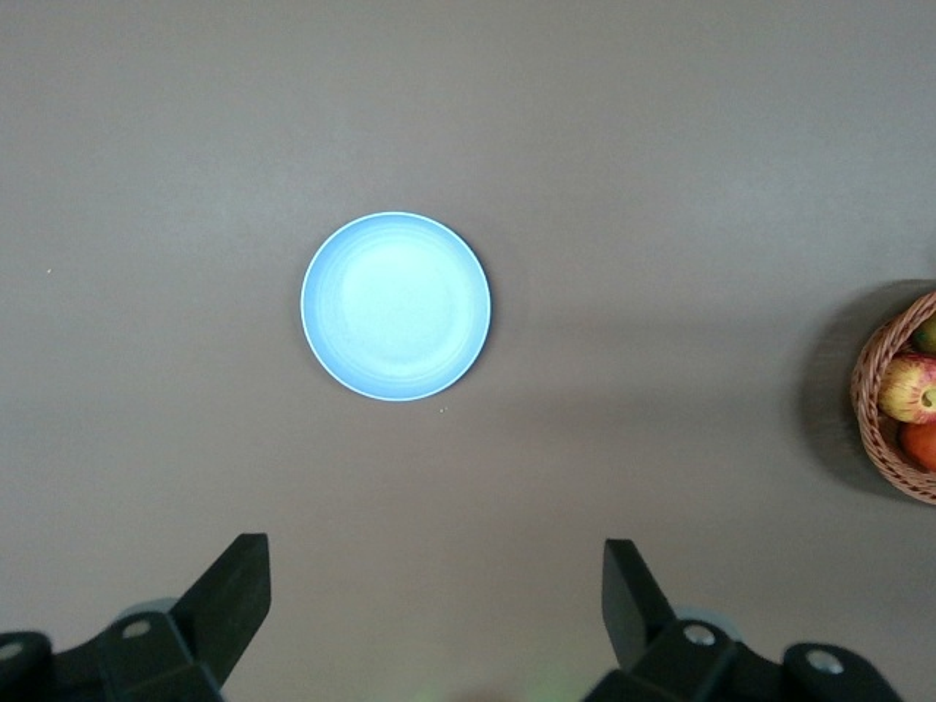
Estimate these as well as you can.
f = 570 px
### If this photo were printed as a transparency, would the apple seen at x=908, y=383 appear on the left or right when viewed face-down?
Left.

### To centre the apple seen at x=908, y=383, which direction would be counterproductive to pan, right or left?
Left.

